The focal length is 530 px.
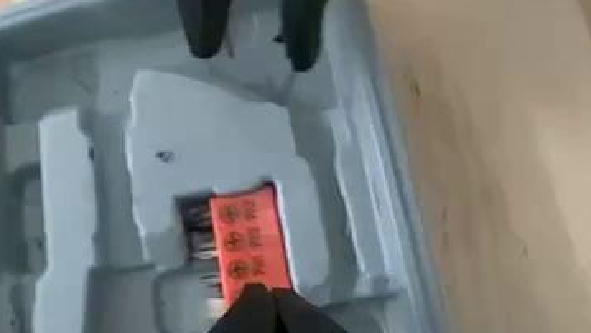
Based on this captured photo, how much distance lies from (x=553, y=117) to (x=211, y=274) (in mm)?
105

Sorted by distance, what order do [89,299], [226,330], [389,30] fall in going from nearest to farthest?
[226,330]
[89,299]
[389,30]

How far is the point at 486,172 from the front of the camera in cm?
15.9

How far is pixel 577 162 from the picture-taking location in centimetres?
15.8

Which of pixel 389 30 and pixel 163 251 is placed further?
pixel 389 30

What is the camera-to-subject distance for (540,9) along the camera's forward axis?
0.172m

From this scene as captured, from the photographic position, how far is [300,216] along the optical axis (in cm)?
13.7

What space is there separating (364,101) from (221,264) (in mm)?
56

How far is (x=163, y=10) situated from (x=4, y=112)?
59 millimetres

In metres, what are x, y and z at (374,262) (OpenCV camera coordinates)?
(0.019, 0.025, 0.138)

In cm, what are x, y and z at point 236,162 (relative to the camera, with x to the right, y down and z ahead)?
(-1.6, -0.1, 14.2)

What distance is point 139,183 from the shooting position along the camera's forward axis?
0.461 feet

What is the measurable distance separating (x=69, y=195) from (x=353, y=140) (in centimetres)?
8.0

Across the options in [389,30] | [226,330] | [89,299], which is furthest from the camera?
[389,30]

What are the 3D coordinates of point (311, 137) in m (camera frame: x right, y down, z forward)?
(0.004, -0.008, 0.151)

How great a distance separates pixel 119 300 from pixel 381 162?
7.8 cm

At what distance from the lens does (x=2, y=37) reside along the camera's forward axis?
155mm

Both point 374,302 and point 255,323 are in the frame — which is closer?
point 255,323

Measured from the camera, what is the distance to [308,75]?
6.15 inches

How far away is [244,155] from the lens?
5.63 inches

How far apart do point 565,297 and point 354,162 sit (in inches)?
2.55

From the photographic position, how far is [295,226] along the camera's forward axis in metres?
0.136

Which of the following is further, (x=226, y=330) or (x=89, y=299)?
(x=89, y=299)
